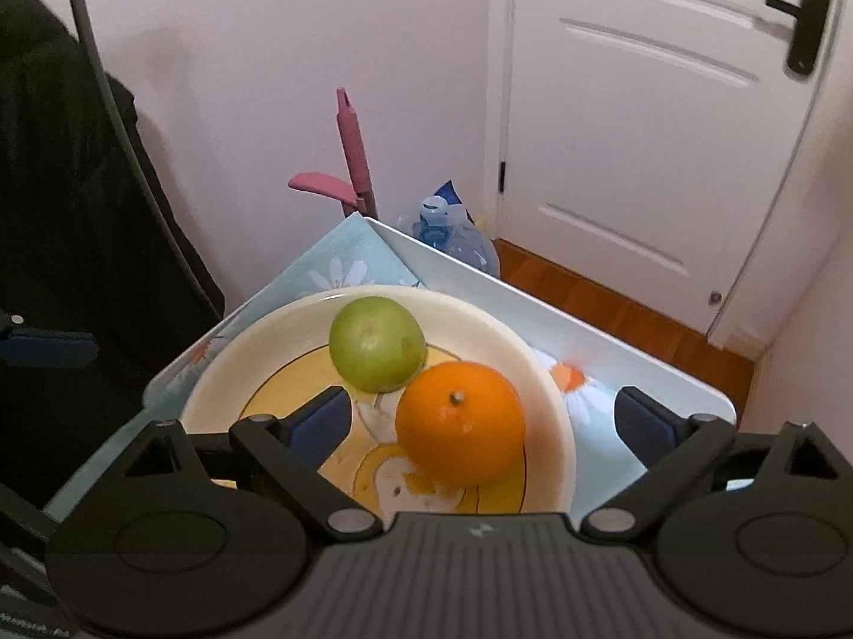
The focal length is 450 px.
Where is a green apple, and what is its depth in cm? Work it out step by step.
Location: (376, 341)
Opposite edges: (341, 375), (410, 313)
Size in the image = sqrt((410 - 341)**2 + (375 - 313)**2) = 93 px
Physical size ~ 5.0 cm
Depth = focal length * physical size / size in the image = 450 * 5.0 / 93 = 24.2 cm
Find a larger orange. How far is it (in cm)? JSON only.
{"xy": [458, 421], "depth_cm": 18.6}
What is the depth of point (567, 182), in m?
1.242
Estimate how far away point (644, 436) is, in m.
0.110
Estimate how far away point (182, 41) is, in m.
0.470
